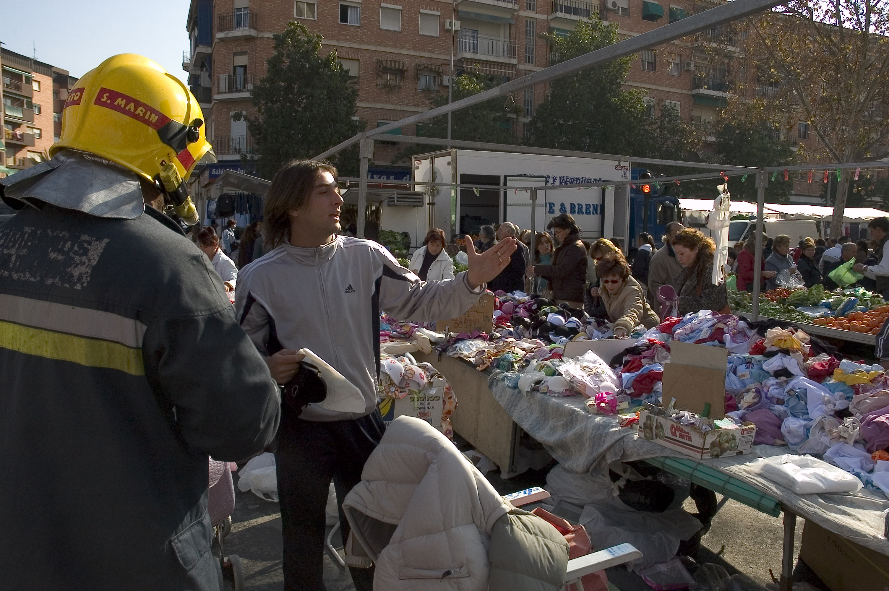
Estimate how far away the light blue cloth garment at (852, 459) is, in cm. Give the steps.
Endpoints: (823, 456), (874, 462)
Real size ≈ 22.8 cm
Size in pixels = √((874 - 823)² + (462 - 456)²) = 51 px
Focal length ≈ 670 px
Distance from the camera = focal length · real size / size in pixels = 670 · 22.8 / 51 = 299.5 cm
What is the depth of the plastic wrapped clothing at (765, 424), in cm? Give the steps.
Endpoints: (743, 420), (782, 420)
Real size ≈ 19.1 cm
Size in pixels = 782 - 743 = 39 px
Distance from the camera = focal length · real size / size in pixels = 670 · 19.1 / 39 = 328.1 cm
